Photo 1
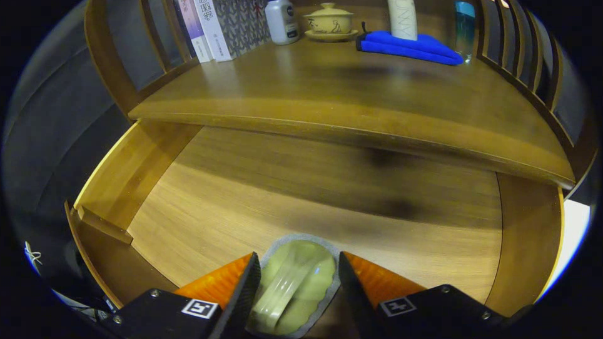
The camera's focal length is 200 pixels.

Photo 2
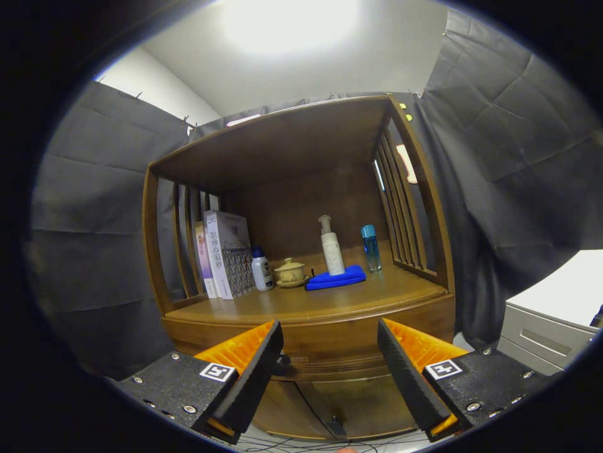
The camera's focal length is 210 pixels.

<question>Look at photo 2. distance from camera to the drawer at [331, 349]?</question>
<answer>About 9.7 inches.</answer>
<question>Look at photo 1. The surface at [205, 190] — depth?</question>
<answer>About 9.4 inches.</answer>
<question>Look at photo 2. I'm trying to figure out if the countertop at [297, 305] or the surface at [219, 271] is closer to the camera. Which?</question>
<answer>The countertop at [297, 305].</answer>
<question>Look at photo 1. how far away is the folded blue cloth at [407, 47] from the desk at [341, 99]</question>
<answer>About 6.7 inches.</answer>
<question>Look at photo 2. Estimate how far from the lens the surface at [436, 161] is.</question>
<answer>About 39.2 inches.</answer>
